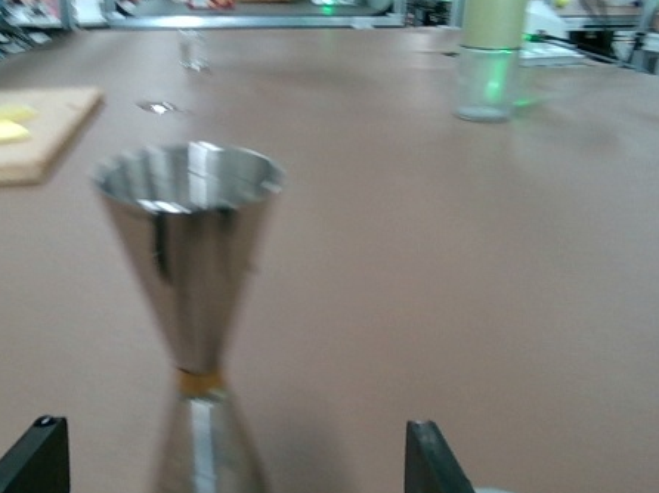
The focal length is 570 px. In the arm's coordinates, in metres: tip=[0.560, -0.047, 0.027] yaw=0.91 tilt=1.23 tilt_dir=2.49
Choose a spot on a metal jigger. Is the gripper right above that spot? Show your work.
Metal jigger: at (209, 214)
Where the gripper would land: (240, 430)
Offset right in the picture ≈ -0.002 m
Offset up in the picture ≈ -0.013 m, ignoring height (the point only appears above the landing spot because of the viewpoint)
Picture right, in the arm's axes = (cos(yaw), sin(yaw)) = (cos(0.91), sin(0.91)) = (0.614, 0.790)
Picture up, in the arm's axes = (-sin(yaw), cos(yaw)) = (-0.790, 0.614)
Move = offset right × picture right + offset up × picture up = -0.002 × (0.614, 0.790) + (-0.013) × (-0.790, 0.614) = (0.009, -0.010) m
New position = tip + move = (0.560, -0.047) + (0.009, -0.010) = (0.569, -0.057) m
Distance to move = √(0.009² + (-0.010)²) = 0.013 m
Lined up (within 0.02 m)? 0.013 < 0.02, so yes
